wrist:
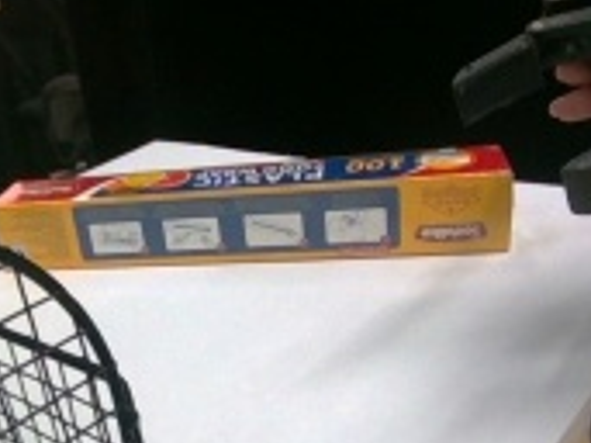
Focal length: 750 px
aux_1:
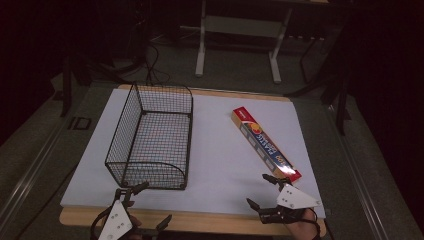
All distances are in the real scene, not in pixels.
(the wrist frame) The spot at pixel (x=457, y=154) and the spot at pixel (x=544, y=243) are eight centimetres apart.
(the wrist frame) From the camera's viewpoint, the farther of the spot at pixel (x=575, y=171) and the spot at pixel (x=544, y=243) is the spot at pixel (x=544, y=243).
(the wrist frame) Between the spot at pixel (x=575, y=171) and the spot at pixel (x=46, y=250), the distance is thirty-six centimetres.
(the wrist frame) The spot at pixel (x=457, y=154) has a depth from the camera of fifty-one centimetres.
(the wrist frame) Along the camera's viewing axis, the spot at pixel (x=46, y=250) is fifty-two centimetres out.
